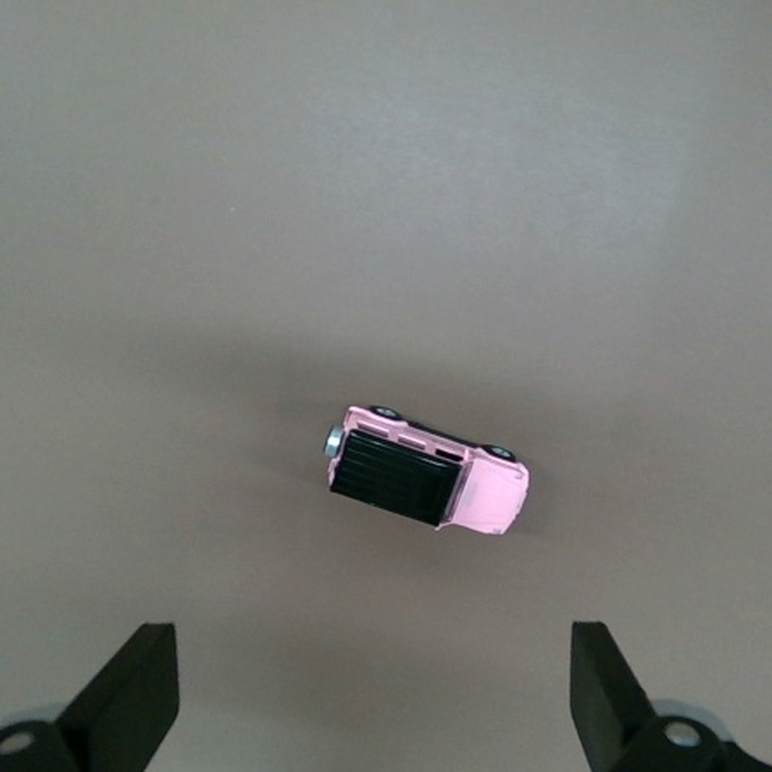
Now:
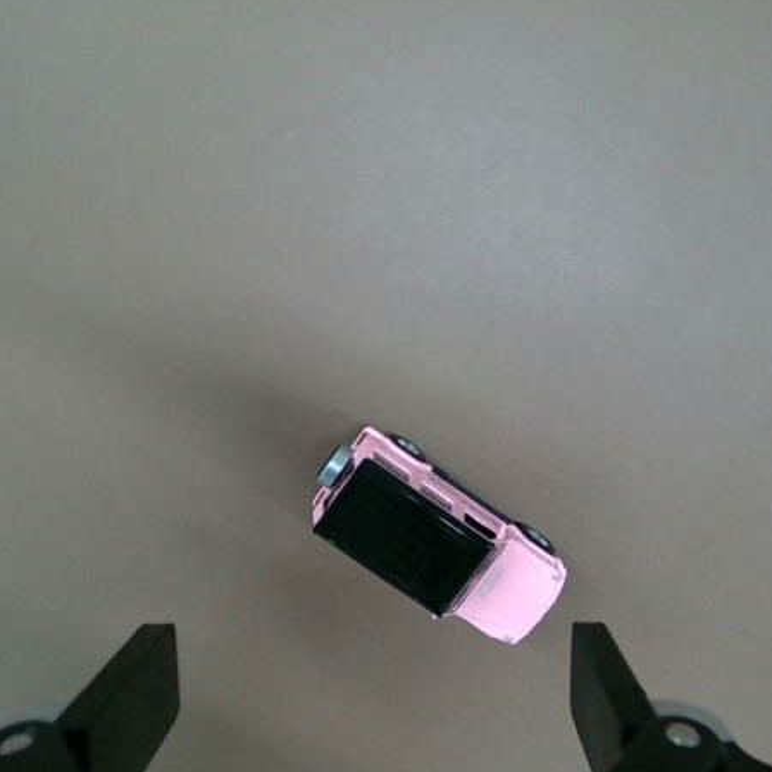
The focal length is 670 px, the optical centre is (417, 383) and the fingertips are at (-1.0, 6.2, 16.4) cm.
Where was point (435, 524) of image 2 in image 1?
[415, 463]
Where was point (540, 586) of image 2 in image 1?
[509, 487]
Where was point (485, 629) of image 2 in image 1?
[476, 528]
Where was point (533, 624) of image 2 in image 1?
[513, 516]
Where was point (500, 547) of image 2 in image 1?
[468, 466]
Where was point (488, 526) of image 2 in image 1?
[456, 453]
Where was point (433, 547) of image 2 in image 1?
[418, 479]
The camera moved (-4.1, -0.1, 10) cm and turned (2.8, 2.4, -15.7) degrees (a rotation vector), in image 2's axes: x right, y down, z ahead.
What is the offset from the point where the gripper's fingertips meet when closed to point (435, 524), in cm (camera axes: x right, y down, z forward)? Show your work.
Match in image 1: (415, 463)
Lens distortion: small
Without the rotation = (415, 463) rotated by (-2.8, -2.4, 15.7) degrees = (361, 489)
Parallax in x = 361 - 435 = -74 px
Pixels from centre = 361 - 417 = -56 px
Depth = (focal length · move right - pixels from centre · move ahead) / parallax = (670 · (-4.1) - (-56) · 10) / (-74) = (-2747 - (-560)) / (-74) = -2187 / (-74) = 29.6 cm
Right of the camera = (x - centre x) · depth / focal length = (435 - 417) · 29.6 / 670 = 0.8 cm
Down from the camera = (y - centre y) · depth / focal length = (524 - 383) · 29.6 / 670 = 6.2 cm
Offset = (right, down, depth) - fingertips = (0.8, 6.2, 29.6) - (-1.0, 6.2, 16.4) = (1.8, 0.0, 13.2) cm
Between the fingers? no
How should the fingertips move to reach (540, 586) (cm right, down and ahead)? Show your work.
Match in image 1: (509, 487)
Lens distortion: small
Without the rotation = (509, 487) rotated by (-2.8, -2.4, 15.7) degrees = (445, 537)
Parallax in x = 445 - 540 = -95 px
Pixels from centre = 445 - 417 = 28 px
Depth = (focal length · move right - pixels from centre · move ahead) / parallax = (670 · (-4.1) - 28 · 10) / (-95) = (-2747 - 280) / (-95) = -3027 / (-95) = 31.9 cm
Right of the camera = (x - centre x) · depth / focal length = (540 - 417) · 31.9 / 670 = 5.9 cm
Down from the camera = (y - centre y) · depth / focal length = (586 - 383) · 31.9 / 670 = 9.7 cm
Offset = (right, down, depth) - fingertips = (5.9, 9.7, 31.9) - (-1.0, 6.2, 16.4) = (6.9, 3.5, 15.5) cm
Between the fingers? no
